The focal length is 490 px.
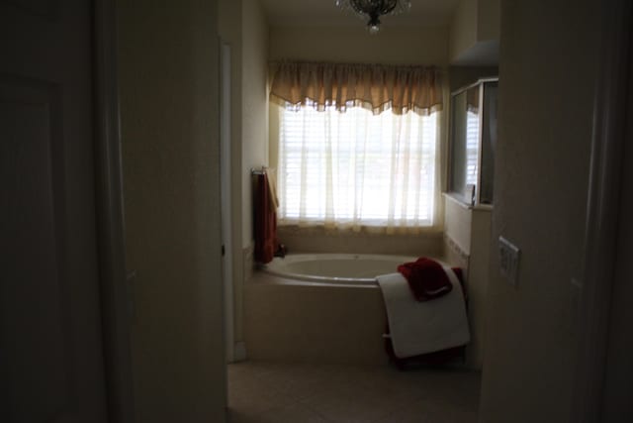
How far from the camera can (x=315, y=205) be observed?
14.2ft

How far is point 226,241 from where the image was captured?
3119 mm

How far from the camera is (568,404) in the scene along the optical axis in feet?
3.20

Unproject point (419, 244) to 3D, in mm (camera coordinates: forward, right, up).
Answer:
(4340, 912, -288)

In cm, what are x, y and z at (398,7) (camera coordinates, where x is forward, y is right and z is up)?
(279, 46, 116)

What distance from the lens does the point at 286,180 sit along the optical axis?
427 cm

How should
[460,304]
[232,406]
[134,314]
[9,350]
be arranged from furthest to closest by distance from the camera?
[460,304] > [232,406] > [134,314] > [9,350]

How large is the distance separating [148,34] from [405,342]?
2.52 m

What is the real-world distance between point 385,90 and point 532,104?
2.98m

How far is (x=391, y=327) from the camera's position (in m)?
3.19

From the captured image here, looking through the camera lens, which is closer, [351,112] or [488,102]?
[488,102]

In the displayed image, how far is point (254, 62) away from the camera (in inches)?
138

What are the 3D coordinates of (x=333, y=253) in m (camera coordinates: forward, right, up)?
(4.38, 0.15, -0.37)

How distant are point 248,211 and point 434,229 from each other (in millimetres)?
1716

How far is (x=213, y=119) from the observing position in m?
1.85

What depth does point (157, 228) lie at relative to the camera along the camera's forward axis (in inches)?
51.9

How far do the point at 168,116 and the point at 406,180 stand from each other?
3051 millimetres

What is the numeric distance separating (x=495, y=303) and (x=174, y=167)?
3.49 ft

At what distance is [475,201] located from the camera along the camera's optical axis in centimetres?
333

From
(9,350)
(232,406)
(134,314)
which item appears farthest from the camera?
(232,406)

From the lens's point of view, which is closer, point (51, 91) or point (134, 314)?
point (51, 91)

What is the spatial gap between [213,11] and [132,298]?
3.82 feet

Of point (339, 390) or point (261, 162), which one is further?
point (261, 162)
